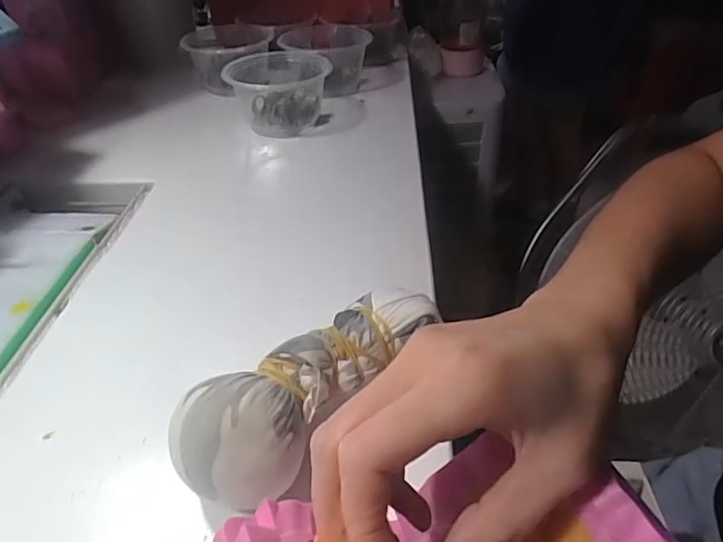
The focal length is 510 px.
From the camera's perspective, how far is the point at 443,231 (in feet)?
3.185

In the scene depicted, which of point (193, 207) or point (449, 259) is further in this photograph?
point (449, 259)

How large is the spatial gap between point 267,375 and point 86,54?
656 mm

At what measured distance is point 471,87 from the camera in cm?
85.6

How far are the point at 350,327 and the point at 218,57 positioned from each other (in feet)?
1.578

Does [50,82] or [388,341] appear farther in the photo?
[50,82]

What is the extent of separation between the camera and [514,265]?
1037 millimetres

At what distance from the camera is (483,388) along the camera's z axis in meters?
0.148

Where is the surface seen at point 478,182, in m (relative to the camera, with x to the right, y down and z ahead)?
(0.205, -0.155, 0.893)

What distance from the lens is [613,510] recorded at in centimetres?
16.4

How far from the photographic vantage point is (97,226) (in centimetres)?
41.7

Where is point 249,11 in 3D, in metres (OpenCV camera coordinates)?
(-0.180, -0.416, 0.819)

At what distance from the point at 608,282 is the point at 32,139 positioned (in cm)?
59.1

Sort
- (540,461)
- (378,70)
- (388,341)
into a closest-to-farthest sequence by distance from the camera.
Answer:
(540,461)
(388,341)
(378,70)

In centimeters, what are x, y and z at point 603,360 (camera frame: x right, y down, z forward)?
(8.2, 3.0, 17.2)

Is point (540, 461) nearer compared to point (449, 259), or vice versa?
point (540, 461)

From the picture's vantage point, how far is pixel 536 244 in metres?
0.841

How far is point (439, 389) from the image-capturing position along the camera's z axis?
0.150m

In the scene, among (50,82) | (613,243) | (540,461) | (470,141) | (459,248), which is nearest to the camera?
(540,461)

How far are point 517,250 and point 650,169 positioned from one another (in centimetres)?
71.1

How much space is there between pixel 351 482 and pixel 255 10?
827 mm

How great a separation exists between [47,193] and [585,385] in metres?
0.514

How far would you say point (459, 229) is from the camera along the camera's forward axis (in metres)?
0.972
